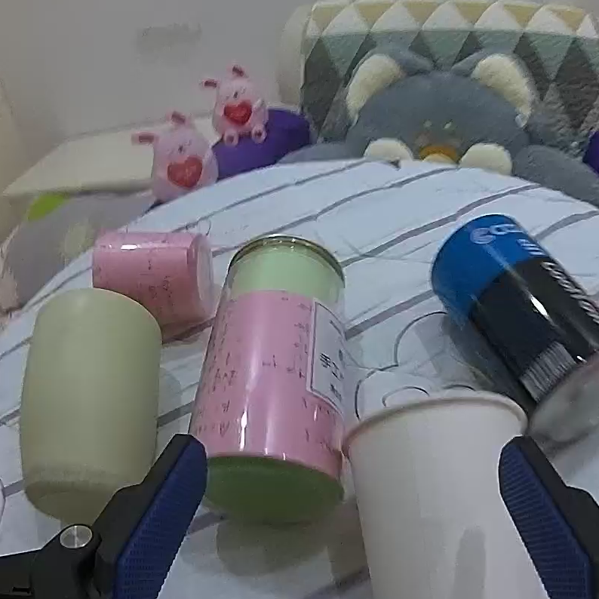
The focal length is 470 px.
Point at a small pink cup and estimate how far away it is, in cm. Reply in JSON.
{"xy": [152, 276], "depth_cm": 25.6}
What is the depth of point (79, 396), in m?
0.179
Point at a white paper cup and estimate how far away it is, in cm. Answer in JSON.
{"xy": [446, 515], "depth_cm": 13.2}
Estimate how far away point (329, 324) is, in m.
0.211
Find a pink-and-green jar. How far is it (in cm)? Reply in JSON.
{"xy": [277, 378], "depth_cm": 17.8}
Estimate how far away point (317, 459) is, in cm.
16.2
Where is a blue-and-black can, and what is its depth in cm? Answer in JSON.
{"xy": [532, 319], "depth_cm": 19.1}
